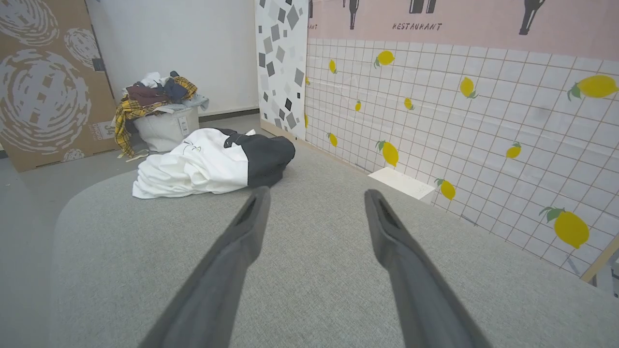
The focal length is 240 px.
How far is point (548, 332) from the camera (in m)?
0.209
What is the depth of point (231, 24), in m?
1.682
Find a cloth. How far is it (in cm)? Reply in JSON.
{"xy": [224, 161], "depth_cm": 39.1}
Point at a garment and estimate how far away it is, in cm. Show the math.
Position in the image: (145, 94)
Edge pixels: (127, 91), (164, 101)
Apparent size = √((164 − 127)² + (101 − 91)²) = 38 px
Actual size ≈ 19.9 cm
Depth = focal length × actual size ÷ apparent size = 240 × 19.9 ÷ 38 = 125.7 cm
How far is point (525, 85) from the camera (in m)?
0.580
